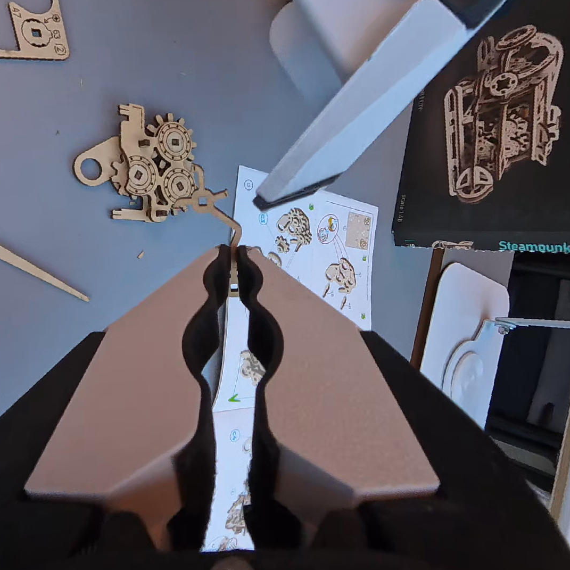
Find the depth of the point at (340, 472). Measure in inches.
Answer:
2.7 inches
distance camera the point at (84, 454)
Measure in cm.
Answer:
6.6 centimeters
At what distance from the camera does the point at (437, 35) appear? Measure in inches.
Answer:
4.3 inches
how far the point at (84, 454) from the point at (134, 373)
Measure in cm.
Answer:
1.9 centimeters
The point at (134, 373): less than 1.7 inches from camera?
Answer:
No
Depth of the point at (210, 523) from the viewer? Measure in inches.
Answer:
10.6 inches
